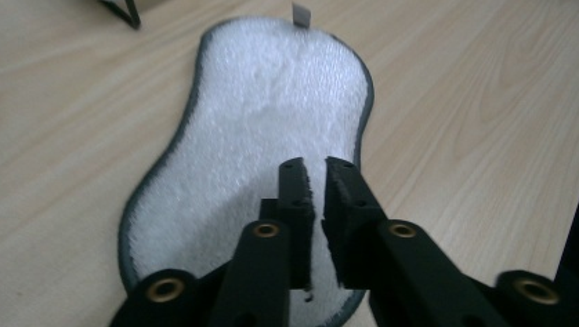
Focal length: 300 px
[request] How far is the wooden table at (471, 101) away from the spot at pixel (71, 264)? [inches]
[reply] Estimated: 9.2 inches.
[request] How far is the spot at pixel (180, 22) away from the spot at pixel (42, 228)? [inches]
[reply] Estimated: 5.2 inches.
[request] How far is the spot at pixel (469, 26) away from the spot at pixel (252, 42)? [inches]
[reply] Estimated: 7.1 inches.
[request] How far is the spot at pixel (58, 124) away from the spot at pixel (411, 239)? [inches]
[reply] Estimated: 6.1 inches.
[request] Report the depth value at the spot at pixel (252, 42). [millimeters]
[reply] Maybe 173 millimeters.
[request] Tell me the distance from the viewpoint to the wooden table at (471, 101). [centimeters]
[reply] About 19.7 centimeters from the camera.
